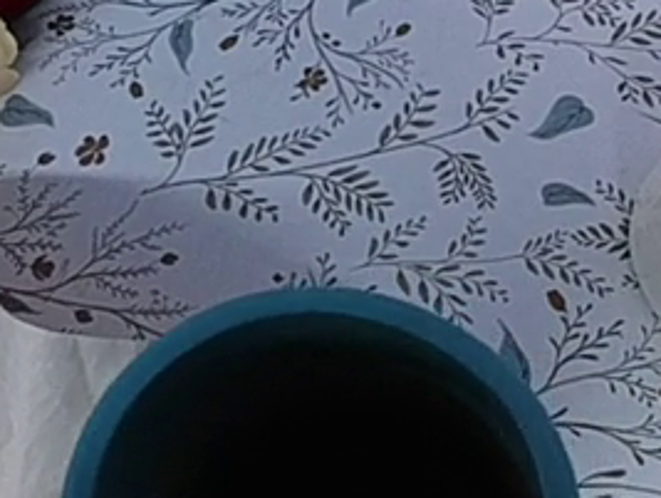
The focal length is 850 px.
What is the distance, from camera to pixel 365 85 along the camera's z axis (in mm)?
383

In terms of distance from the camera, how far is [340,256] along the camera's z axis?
35.1 centimetres

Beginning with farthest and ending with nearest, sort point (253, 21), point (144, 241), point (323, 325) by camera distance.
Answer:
point (253, 21) > point (144, 241) > point (323, 325)

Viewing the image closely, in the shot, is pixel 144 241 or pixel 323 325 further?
pixel 144 241

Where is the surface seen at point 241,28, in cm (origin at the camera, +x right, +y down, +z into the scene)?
(-4.4, -10.7, 40.0)

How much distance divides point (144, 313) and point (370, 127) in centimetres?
12.8

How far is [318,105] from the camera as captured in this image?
0.380 m

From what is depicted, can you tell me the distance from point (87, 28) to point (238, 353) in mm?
329

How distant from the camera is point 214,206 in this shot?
1.194 ft

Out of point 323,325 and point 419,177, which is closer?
point 323,325

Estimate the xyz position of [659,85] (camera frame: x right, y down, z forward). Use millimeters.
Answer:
(156, -75, 372)

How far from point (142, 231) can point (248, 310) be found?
0.845ft

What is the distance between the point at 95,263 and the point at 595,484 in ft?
0.739

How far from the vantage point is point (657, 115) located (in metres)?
0.366

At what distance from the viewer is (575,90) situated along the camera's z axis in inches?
14.72

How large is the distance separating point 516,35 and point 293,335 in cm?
30.3

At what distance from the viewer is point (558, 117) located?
369 mm

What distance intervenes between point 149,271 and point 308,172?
0.081m

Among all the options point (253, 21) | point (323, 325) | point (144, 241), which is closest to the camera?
point (323, 325)

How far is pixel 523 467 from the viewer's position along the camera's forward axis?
109 mm

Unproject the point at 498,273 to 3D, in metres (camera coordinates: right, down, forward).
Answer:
(0.069, 0.011, 0.343)

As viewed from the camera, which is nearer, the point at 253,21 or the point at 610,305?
the point at 610,305

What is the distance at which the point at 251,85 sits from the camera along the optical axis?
38.7cm
